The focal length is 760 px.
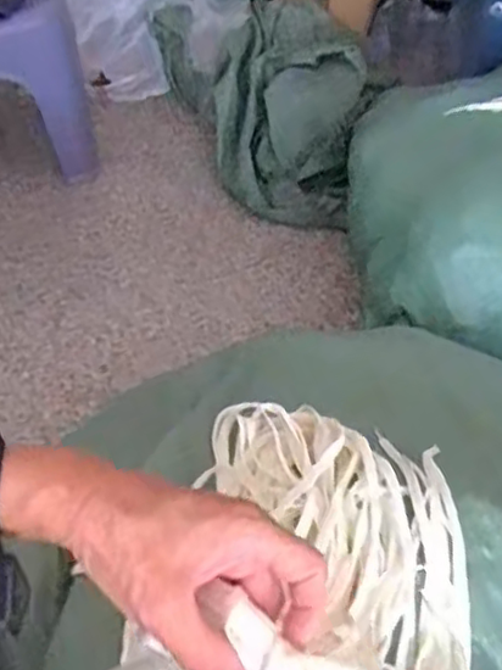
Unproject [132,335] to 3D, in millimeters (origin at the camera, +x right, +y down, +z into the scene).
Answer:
(-186, 1, 1191)

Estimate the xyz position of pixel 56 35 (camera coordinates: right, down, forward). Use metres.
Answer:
(-0.319, -0.490, 1.230)

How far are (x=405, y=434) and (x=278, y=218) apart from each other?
76.8 cm

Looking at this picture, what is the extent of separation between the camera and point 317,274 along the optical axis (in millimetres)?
1273

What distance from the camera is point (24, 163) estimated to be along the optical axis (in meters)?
1.415

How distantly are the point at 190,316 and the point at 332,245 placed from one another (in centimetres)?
28.4

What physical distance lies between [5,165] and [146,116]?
32.8 cm

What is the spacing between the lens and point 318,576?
1.216ft

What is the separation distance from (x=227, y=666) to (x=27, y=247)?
1077mm

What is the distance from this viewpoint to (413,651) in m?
0.492

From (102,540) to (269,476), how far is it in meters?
0.243

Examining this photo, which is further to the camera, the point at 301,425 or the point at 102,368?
the point at 102,368

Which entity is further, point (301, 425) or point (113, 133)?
point (113, 133)

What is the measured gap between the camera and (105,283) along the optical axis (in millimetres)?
1269

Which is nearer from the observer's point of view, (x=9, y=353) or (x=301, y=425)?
(x=301, y=425)

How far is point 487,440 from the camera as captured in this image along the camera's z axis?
0.676m

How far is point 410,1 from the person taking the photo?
174.1 centimetres

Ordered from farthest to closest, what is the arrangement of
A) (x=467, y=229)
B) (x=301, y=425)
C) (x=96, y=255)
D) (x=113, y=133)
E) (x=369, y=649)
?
(x=113, y=133) → (x=96, y=255) → (x=467, y=229) → (x=301, y=425) → (x=369, y=649)

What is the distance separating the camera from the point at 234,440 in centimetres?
59.3

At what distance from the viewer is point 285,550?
363 millimetres

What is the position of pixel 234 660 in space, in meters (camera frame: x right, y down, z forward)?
(-0.008, 0.150, 0.356)

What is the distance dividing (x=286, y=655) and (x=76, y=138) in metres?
1.228

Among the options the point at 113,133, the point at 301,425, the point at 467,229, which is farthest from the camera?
the point at 113,133
